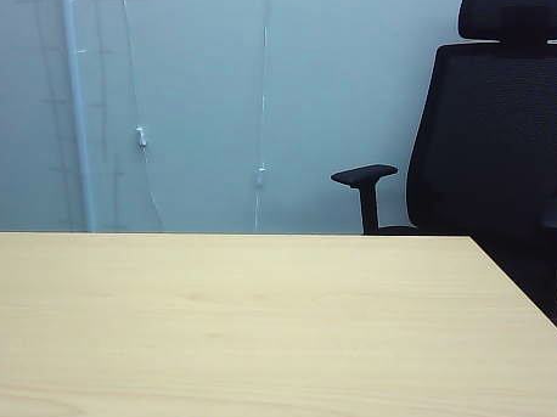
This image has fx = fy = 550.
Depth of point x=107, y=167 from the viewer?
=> 191 centimeters
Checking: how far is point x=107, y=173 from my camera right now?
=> 191 centimeters
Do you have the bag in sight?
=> No
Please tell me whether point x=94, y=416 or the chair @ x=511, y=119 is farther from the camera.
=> The chair @ x=511, y=119
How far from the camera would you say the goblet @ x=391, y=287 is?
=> Goblet not found
